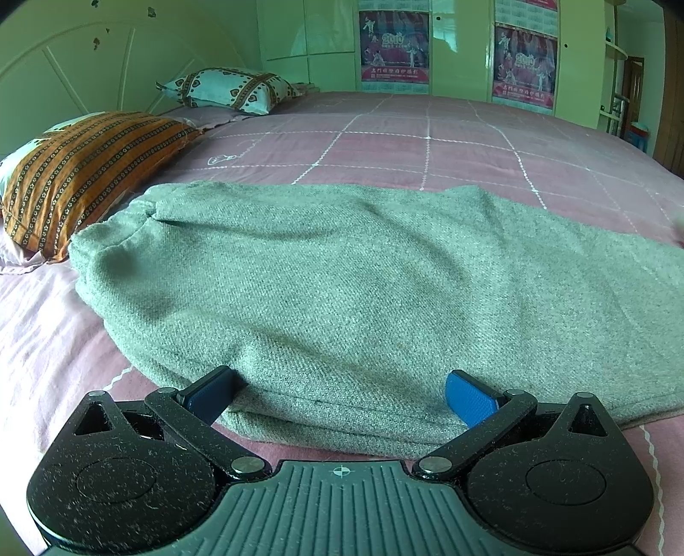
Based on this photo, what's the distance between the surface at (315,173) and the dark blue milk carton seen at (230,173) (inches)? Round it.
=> can't see any dark blue milk carton
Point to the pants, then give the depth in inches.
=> (364,291), 7 inches
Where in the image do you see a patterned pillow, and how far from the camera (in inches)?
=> (227,88), 27 inches
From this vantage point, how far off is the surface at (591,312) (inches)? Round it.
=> 6
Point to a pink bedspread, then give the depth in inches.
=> (428,141), 18 inches
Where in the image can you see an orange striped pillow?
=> (86,171)
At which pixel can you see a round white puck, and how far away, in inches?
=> not in the image
